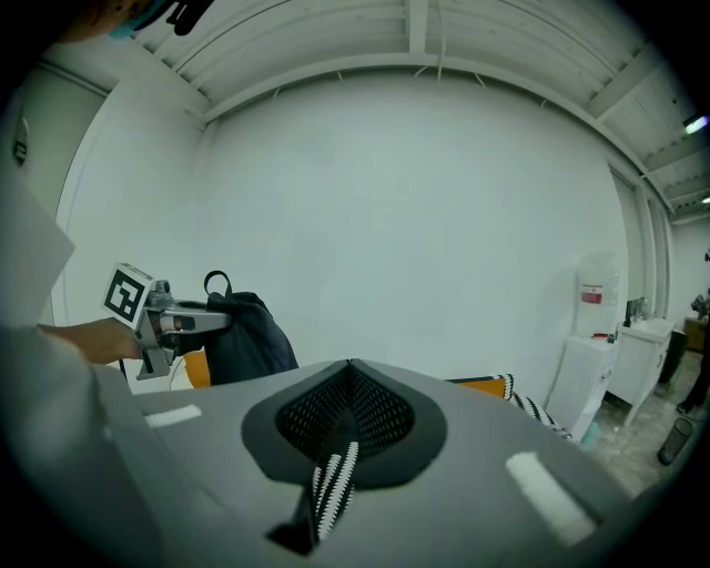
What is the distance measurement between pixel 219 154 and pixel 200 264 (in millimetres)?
1144

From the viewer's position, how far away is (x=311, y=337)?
106.1 centimetres

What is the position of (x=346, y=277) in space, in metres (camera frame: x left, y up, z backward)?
(0.047, 0.018, -1.010)

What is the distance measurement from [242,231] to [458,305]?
159.7cm

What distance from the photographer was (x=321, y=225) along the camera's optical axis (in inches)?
40.46

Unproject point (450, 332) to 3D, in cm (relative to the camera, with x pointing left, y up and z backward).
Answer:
(-58.1, -31.0, -90.7)

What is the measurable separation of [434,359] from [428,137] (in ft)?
4.86

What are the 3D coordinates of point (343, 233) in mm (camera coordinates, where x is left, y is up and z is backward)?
(68, 291, -1005)

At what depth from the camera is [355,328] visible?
3.313ft

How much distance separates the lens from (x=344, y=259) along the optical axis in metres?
1.01

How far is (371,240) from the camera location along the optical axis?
0.98 metres

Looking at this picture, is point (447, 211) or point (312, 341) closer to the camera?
point (447, 211)

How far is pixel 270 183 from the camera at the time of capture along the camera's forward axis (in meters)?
1.09

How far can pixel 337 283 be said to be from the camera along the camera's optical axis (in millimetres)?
1020

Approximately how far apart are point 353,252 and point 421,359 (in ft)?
2.58

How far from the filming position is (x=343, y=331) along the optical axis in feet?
3.36

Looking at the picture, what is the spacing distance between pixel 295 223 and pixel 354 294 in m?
0.61

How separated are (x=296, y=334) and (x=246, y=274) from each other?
23.12 inches

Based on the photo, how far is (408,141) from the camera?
91.3 centimetres
